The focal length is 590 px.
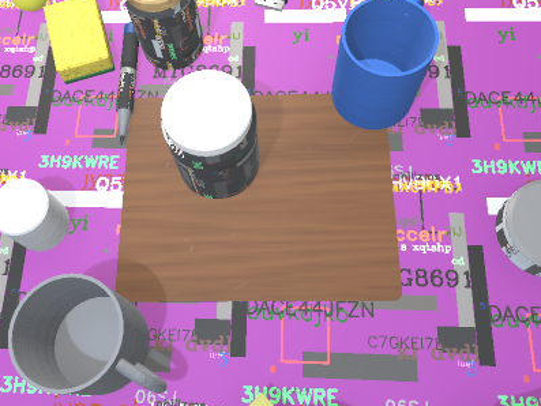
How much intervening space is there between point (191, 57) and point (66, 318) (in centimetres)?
28.8

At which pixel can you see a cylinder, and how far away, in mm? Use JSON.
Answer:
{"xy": [29, 214], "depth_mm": 510}

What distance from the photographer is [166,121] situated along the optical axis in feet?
1.548

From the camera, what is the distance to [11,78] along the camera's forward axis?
0.622 m

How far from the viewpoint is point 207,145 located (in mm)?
465

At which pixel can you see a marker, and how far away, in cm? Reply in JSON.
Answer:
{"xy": [127, 78], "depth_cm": 60.0}

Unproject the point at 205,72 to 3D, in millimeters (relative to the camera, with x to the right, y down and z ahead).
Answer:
(-55, -109, 486)

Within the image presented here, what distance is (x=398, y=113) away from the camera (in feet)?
1.881

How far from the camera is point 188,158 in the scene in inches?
18.98

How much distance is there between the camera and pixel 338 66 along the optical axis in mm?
544

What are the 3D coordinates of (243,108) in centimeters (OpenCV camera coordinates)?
(-2.2, -7.7, 47.5)

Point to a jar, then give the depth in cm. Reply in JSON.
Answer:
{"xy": [162, 8], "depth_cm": 52.3}

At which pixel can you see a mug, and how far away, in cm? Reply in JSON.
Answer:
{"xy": [79, 338], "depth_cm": 53.0}

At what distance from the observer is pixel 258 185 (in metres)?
0.579

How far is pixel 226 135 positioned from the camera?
0.467 metres
